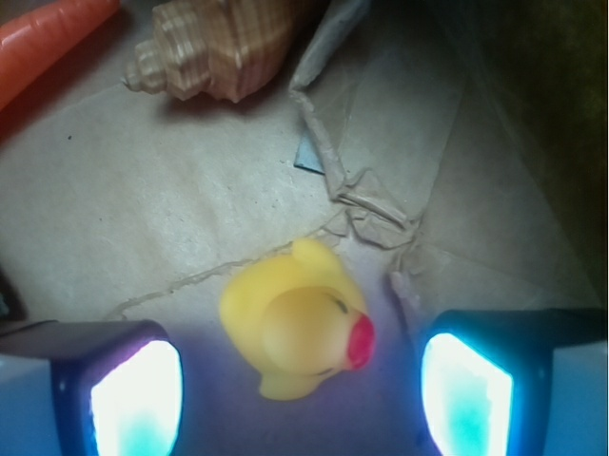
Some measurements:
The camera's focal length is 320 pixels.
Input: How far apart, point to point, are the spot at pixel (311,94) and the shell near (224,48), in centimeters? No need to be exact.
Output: Just about 3 cm.
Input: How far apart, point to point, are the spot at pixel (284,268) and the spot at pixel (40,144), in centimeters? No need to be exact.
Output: Just about 8 cm.
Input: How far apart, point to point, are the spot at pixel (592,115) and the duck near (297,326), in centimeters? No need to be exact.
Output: Just about 10 cm.
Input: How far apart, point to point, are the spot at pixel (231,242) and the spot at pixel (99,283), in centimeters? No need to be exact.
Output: Just about 4 cm.
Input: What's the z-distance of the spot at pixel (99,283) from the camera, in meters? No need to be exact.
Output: The depth is 0.08 m.
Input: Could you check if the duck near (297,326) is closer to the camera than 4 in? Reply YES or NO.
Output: YES
